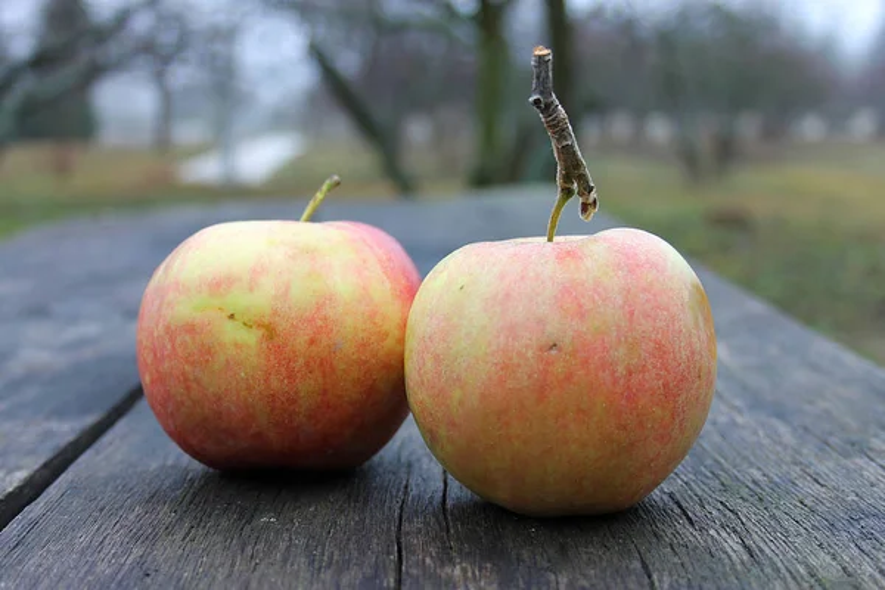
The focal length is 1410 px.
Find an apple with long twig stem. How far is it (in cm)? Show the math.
Location: (561, 357)
Edges: (547, 52), (552, 512)
Size in pixels = √((552 − 547)² + (512 − 52)²) = 460 px
Physical size ≈ 11.0 cm
Depth = focal length × physical size / size in pixels = 1410 × 11.0 / 460 = 33.7 cm
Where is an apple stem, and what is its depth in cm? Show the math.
Location: (561, 143)
Edges: (537, 47), (584, 220)
Size in pixels = √((584 − 537)² + (220 − 47)²) = 179 px
Physical size ≈ 4.4 cm
Depth = focal length × physical size / size in pixels = 1410 × 4.4 / 179 = 34.7 cm
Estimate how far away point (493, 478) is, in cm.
34.3
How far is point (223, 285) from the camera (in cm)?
36.7
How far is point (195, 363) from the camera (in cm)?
36.8
